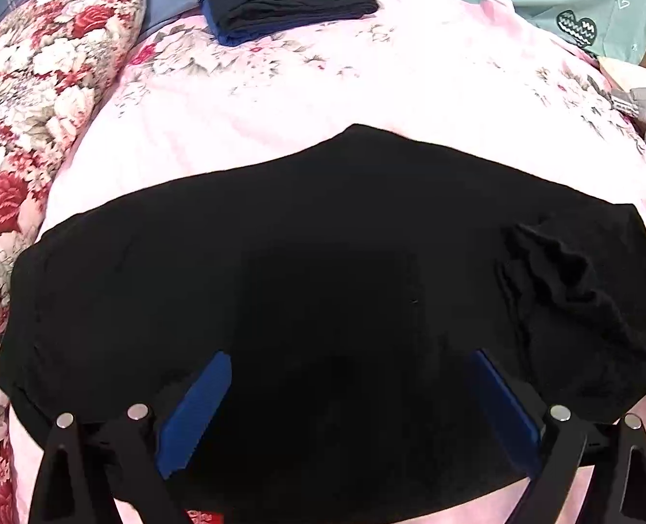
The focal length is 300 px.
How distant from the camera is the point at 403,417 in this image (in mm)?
124

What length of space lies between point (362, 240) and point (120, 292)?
15.6 centimetres

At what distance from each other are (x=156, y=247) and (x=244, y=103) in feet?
0.524

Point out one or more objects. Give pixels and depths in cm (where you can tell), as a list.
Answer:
- red floral pillow (23, 119)
- black pants (299, 274): 16.3 cm
- pink floral bedsheet (299, 94): 24.8 cm

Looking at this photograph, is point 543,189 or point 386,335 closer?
point 386,335

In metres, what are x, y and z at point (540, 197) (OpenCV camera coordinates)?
(0.174, -0.054, 0.190)

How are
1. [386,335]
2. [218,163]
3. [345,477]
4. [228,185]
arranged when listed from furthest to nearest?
[218,163]
[228,185]
[386,335]
[345,477]

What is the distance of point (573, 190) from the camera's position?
0.198 m

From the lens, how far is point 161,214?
181 millimetres

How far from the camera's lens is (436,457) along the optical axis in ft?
0.363

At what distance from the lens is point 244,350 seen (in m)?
0.144

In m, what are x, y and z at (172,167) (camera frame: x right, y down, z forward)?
(-0.124, -0.077, 0.214)

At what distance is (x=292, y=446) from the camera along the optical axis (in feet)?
0.393

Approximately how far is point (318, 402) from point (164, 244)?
133 mm

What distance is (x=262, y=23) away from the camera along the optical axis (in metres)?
0.271

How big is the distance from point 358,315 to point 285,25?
0.360m

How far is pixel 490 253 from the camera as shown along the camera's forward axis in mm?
167

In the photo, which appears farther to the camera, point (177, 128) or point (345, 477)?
point (177, 128)
